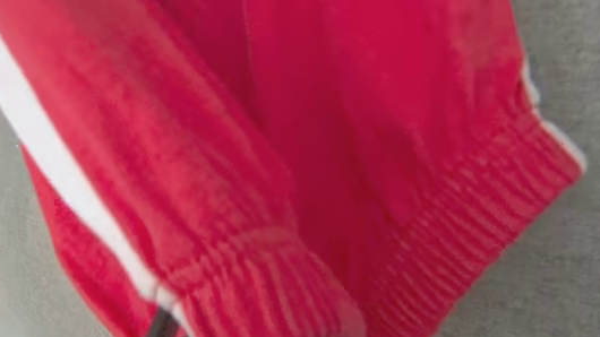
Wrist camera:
From the lens, the spot at pixel (x=292, y=107) is about 0.158 m away.
Relative to the camera, the spot at pixel (x=1, y=190) sits at a depth of 0.346 m.
The depth of the spot at pixel (x=299, y=67) is 0.160 m.
Seen from the camera, the spot at pixel (x=379, y=35) lies at a depth of 0.149 m.
From the look of it, the spot at pixel (x=382, y=198) is 0.150 m from the camera.
Between the spot at pixel (x=379, y=35) and the spot at pixel (x=1, y=190), the distance is 0.298 m.
The camera sees the spot at pixel (x=498, y=288) at a depth of 0.145 m.
Going straight from the spot at pixel (x=498, y=288) to the spot at pixel (x=299, y=67) covers 0.077 m.
